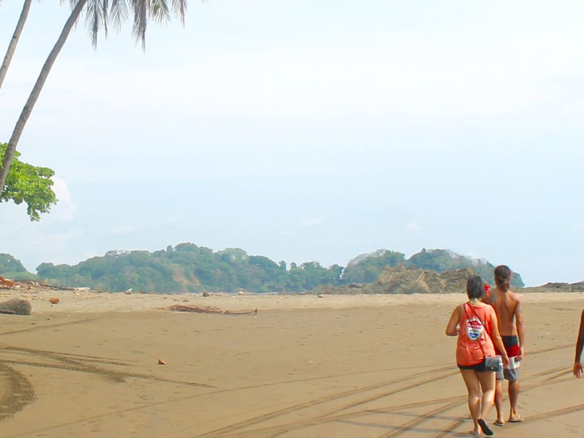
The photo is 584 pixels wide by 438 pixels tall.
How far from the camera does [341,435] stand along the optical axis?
7.60 m

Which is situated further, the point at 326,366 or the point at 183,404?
the point at 326,366

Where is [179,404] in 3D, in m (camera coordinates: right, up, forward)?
(-1.04, -1.67, 8.35)

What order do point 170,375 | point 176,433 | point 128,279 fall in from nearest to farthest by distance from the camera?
point 176,433
point 170,375
point 128,279

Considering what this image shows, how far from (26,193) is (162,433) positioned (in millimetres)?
20626

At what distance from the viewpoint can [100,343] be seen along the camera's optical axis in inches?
468

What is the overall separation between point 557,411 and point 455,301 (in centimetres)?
1494

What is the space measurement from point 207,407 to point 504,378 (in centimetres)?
278

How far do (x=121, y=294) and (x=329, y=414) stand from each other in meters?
15.5

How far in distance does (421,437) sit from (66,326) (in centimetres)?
719

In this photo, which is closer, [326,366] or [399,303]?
[326,366]

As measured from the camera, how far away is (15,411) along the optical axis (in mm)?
7147

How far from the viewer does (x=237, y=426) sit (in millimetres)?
7543

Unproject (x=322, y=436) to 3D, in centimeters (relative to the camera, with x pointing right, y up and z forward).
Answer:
(21, -171, 749)

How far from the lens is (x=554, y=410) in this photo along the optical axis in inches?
376

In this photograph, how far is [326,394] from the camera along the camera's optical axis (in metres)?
9.51

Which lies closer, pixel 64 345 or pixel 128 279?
pixel 64 345

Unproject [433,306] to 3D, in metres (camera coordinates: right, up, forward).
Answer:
(3.21, -2.02, 22.39)

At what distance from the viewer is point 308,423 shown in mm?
7954

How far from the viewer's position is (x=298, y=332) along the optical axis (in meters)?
15.6

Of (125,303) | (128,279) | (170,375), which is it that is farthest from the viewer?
(128,279)

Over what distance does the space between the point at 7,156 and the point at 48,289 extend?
431cm

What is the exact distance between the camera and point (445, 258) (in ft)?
165
